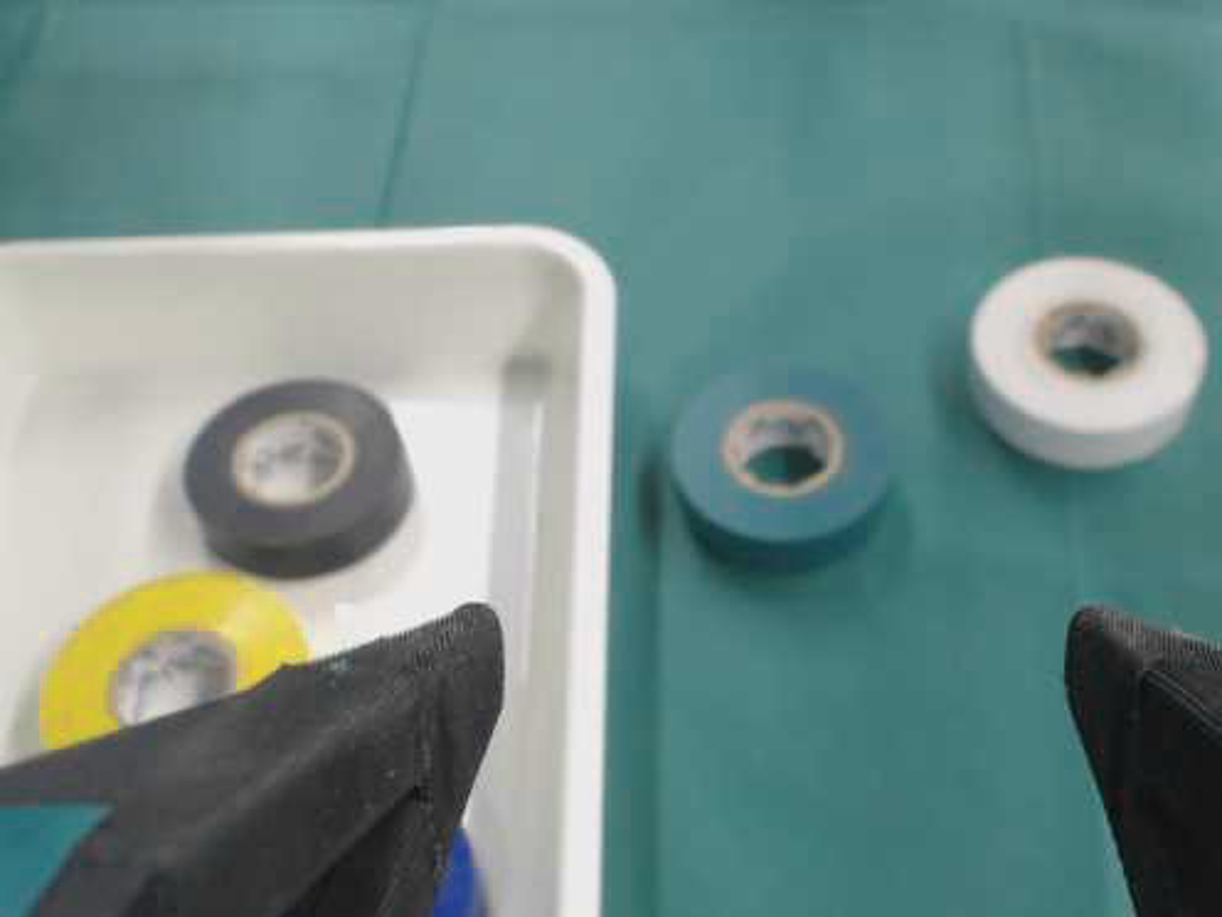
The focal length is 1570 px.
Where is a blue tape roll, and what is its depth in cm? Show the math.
Pixel: (779, 462)
Edges: (673, 468), (890, 468)
Size in pixels = 890 - 673 = 217 px
Physical size ≈ 6.8 cm
Depth = focal length · physical size / size in pixels = 1570 · 6.8 / 217 = 49.2 cm
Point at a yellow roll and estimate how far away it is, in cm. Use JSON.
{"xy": [178, 642], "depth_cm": 45.1}
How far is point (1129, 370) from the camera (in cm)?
50.9
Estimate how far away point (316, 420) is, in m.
0.496
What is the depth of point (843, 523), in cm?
47.9
